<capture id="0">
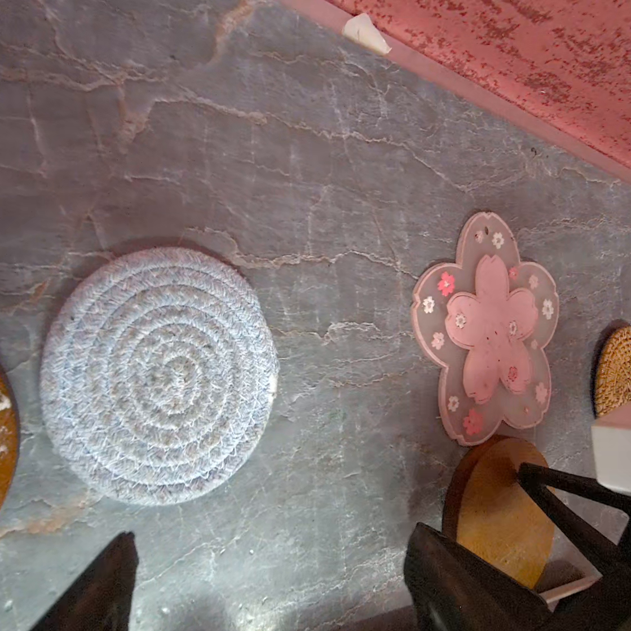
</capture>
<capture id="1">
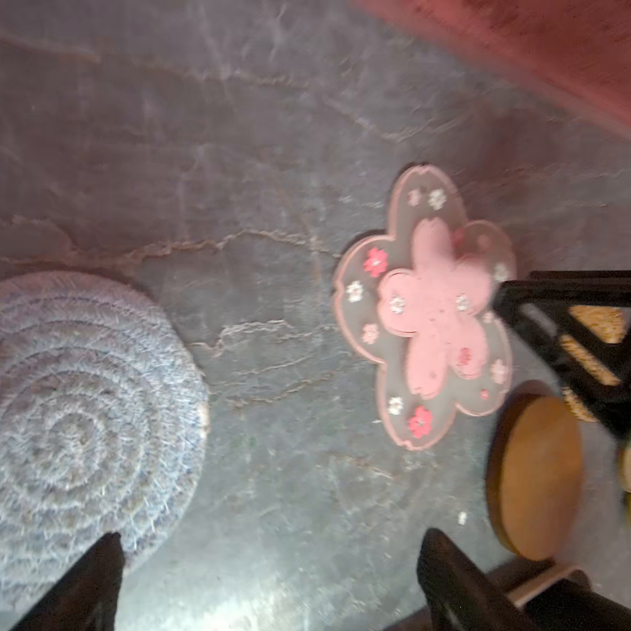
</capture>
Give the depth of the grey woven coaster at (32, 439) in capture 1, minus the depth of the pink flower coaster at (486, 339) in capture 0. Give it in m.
-0.143 m.
